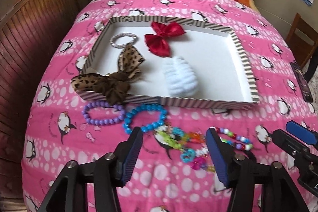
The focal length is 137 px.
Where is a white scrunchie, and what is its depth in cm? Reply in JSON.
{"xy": [181, 80], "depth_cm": 21.2}
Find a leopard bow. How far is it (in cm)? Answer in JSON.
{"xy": [113, 79], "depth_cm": 19.3}
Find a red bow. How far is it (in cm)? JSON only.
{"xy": [163, 38], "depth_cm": 28.8}
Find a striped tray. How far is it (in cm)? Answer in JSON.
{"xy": [247, 68], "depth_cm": 25.9}
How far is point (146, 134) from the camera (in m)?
0.207
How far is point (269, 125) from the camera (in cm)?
23.8
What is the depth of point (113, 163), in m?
0.072
